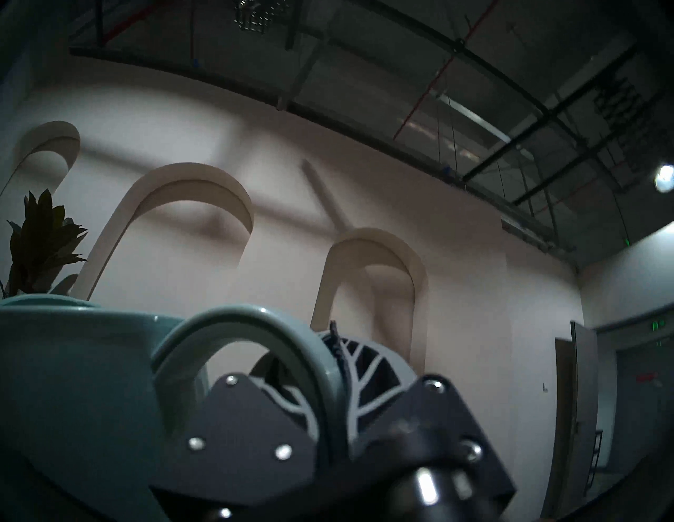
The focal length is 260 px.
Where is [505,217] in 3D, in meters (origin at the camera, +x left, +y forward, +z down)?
(-1.998, 2.799, -0.486)

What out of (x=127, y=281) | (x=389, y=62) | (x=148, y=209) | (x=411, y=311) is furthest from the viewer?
(x=389, y=62)

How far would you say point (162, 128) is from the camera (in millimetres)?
1646

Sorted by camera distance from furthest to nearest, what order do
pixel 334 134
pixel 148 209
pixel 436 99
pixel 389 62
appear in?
pixel 436 99
pixel 389 62
pixel 334 134
pixel 148 209

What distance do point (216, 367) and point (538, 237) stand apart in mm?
3742

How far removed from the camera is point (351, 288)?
1.854 metres

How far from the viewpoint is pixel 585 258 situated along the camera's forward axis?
298.1cm

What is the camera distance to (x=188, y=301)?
146.0 centimetres

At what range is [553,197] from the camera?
3405 mm

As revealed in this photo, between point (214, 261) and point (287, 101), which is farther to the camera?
point (287, 101)

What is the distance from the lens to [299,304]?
150.3cm

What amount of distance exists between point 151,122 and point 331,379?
2.286 meters

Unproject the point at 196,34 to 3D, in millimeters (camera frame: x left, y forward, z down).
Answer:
(1714, 2597, -2817)

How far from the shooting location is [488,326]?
75.36 inches

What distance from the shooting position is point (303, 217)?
68.20 inches

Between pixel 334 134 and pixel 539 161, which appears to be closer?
pixel 334 134

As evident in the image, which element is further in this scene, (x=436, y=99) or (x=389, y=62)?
(x=436, y=99)

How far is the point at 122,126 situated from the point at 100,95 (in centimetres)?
50.7

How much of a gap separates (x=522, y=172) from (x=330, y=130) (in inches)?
116.25

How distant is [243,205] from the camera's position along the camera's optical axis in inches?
71.46

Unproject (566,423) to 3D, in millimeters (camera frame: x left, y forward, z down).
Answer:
(-2367, 1992, 1669)

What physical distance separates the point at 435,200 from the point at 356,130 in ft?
3.104

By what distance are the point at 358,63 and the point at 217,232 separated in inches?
109.69
